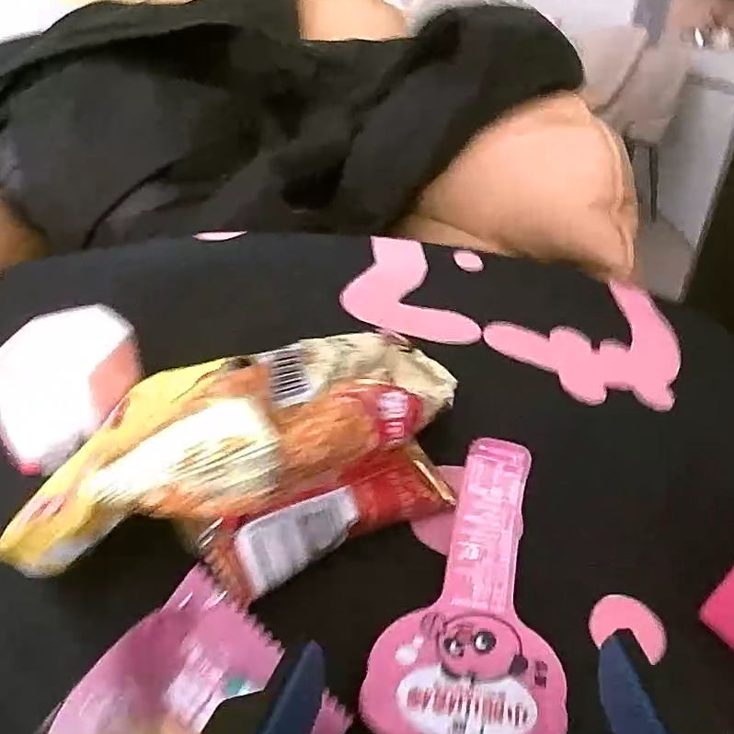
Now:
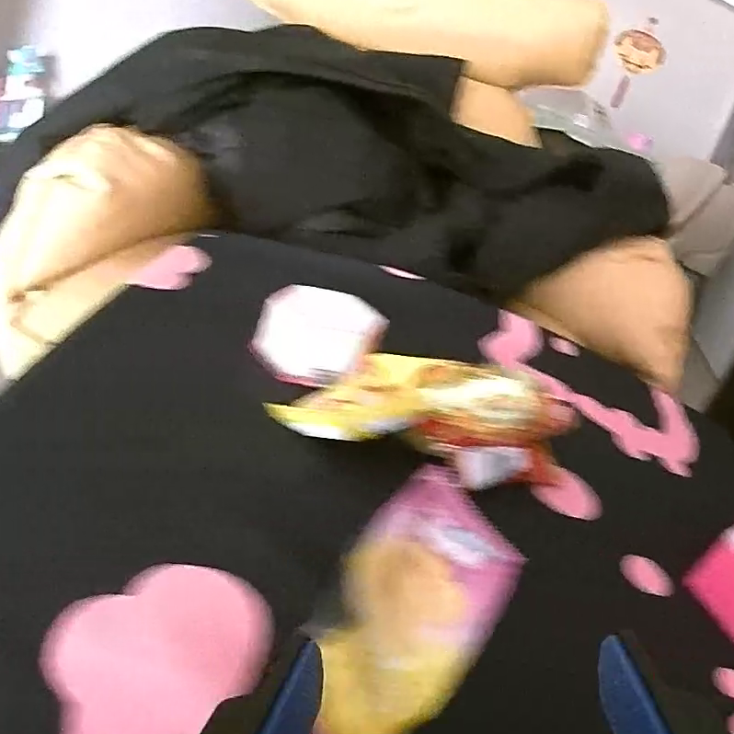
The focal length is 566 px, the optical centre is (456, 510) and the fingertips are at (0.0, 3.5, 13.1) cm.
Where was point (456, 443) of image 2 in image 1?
[232, 521]
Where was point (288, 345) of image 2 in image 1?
[14, 419]
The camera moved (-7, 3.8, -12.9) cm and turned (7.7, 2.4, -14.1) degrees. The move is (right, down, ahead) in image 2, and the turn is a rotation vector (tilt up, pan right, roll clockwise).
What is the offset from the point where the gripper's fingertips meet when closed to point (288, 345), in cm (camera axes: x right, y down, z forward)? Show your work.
Same point in image 1: (14, 419)
Lens distortion: too large to triangulate
Depth: about 29.1 cm
Right of the camera: about -9.2 cm
Down from the camera: about -9.0 cm
From the fingertips = (right, down, depth) - fingertips = (-9.2, -9.0, 29.1) - (0.0, 3.5, 13.1) = (-9.2, -12.5, 16.0) cm
If I closed now, would that point be between the fingertips? no
